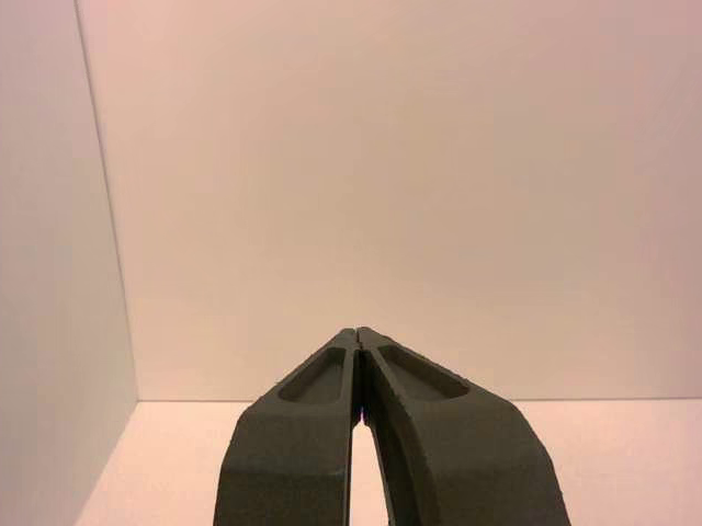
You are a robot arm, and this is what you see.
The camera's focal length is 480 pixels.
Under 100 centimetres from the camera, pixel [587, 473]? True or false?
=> true
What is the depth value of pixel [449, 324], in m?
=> ~0.560 metres
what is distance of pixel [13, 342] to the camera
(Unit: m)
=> ~0.352 metres
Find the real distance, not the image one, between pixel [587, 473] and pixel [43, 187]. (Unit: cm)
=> ~61.3 centimetres
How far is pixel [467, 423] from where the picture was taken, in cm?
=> ~8.1 centimetres
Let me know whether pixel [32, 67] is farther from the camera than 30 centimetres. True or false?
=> true
